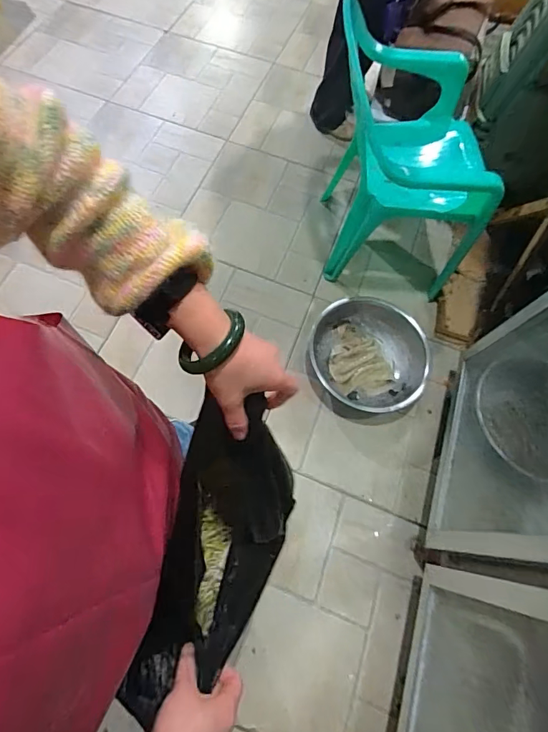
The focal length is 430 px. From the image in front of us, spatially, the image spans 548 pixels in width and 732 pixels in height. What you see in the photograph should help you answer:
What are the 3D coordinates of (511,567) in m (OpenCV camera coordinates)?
(0.446, 0.371, 0.904)

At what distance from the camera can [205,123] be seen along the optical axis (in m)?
1.834

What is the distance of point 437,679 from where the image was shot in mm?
1034

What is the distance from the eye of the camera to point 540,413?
1446mm

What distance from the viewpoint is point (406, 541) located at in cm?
132.8

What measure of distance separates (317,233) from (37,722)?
5.444ft

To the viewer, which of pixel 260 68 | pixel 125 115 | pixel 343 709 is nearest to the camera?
pixel 343 709

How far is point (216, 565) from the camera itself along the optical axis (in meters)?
0.690

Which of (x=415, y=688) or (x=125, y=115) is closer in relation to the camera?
(x=415, y=688)

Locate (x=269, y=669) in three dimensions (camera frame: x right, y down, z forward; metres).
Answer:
(-0.020, 0.765, 1.211)

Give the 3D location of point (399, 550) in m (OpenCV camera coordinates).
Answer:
(0.349, 0.509, 1.321)

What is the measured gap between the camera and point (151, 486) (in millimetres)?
368

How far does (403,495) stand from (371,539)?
0.516 feet

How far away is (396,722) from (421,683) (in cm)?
19.6

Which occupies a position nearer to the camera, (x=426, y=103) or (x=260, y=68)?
(x=426, y=103)

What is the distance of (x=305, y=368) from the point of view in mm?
1476

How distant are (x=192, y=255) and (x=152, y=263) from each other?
0.110 ft

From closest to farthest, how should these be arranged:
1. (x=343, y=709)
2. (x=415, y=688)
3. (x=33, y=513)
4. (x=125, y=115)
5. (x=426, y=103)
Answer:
(x=33, y=513) < (x=415, y=688) < (x=343, y=709) < (x=426, y=103) < (x=125, y=115)

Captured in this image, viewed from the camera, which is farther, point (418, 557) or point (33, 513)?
point (418, 557)

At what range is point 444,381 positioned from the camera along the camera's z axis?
59.60 inches

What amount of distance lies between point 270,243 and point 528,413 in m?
1.056

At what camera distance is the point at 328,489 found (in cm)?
136.7

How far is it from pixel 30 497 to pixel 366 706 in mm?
1316
